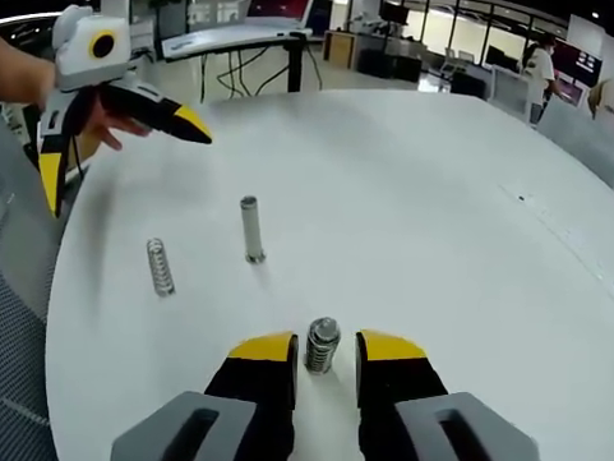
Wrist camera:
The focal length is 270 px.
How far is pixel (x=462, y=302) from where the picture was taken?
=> 19.1 centimeters.
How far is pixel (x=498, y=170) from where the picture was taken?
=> 36.7 centimeters.
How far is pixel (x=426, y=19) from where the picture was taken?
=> 400.7 centimeters.
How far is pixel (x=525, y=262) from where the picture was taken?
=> 22.1 centimeters.
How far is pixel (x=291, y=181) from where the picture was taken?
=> 30.0 centimeters.
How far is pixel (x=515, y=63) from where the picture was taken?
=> 309.9 centimeters.
